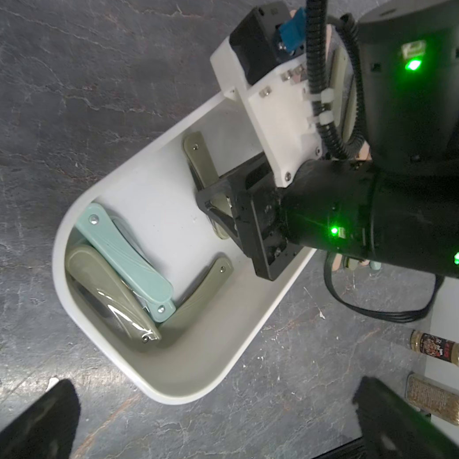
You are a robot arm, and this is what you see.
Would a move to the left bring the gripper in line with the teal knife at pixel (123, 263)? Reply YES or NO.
YES.
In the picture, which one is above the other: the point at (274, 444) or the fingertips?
The fingertips.
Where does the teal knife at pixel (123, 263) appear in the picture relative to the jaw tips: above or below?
Above.
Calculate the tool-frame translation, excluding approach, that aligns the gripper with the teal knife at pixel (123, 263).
6.9 cm left / 3.8 cm down.
